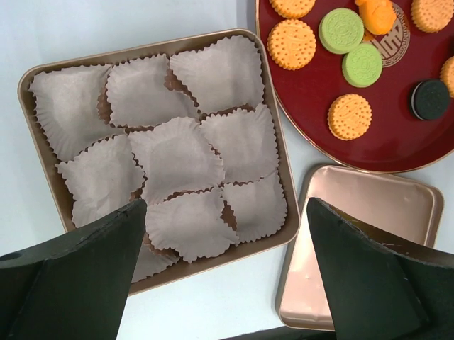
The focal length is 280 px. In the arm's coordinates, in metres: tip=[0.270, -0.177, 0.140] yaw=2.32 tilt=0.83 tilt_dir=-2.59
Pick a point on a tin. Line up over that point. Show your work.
Tin: pixel (286, 186)
Where the gripper would land: (202, 183)
Offset right in the picture ≈ 0.075 m
Offset up in the picture ≈ -0.004 m
Picture right, in the arm's axes = (cos(yaw), sin(yaw)) = (cos(2.32), sin(2.32)) = (-0.681, 0.732)
Picture up, in the arm's axes = (-sin(yaw), cos(yaw)) = (-0.732, -0.681)
Move = offset right · picture right + offset up · picture up = 0.075 · (-0.681, 0.732) + (-0.004) · (-0.732, -0.681) = (-0.048, 0.058) m
Target = tip + move = (0.270, -0.177) + (-0.048, 0.058) = (0.222, -0.119) m
Length of the move = √((-0.048)² + 0.058²) = 0.075 m
Already lined up (within 0.02 m)? 0.075 ≥ 0.02, so no
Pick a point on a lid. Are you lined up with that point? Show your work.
Lid: pixel (369, 212)
Where the gripper would land: (202, 183)
Offset right in the picture ≈ 0.197 m
Offset up in the picture ≈ -0.044 m
Picture right, in the arm's axes = (cos(yaw), sin(yaw)) = (cos(2.32), sin(2.32)) = (-0.681, 0.732)
Picture up, in the arm's axes = (-sin(yaw), cos(yaw)) = (-0.732, -0.681)
Move = offset right · picture right + offset up · picture up = 0.197 · (-0.681, 0.732) + (-0.044) · (-0.732, -0.681) = (-0.102, 0.174) m
Target = tip + move = (0.270, -0.177) + (-0.102, 0.174) = (0.168, -0.003) m
Length of the move = √((-0.102)² + 0.174²) = 0.202 m
Lined up (within 0.02 m)? 0.202 ≥ 0.02, so no
